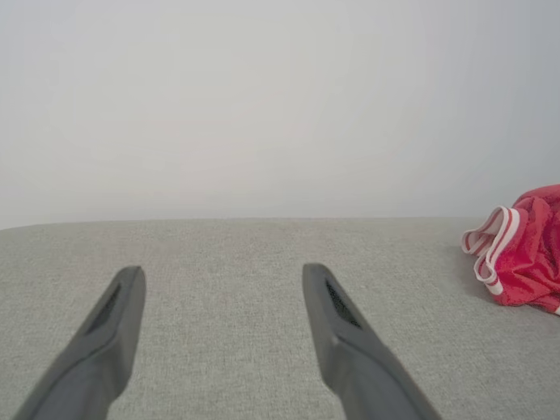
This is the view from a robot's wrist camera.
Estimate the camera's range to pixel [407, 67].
It's about 637 millimeters away.

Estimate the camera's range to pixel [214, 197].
It's about 663 millimeters away.

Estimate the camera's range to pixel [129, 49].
It's about 542 millimeters away.

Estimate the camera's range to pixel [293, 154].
It's about 658 millimeters away.

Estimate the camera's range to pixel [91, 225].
It's about 470 millimeters away.

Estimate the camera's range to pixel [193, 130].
It's about 610 millimeters away.

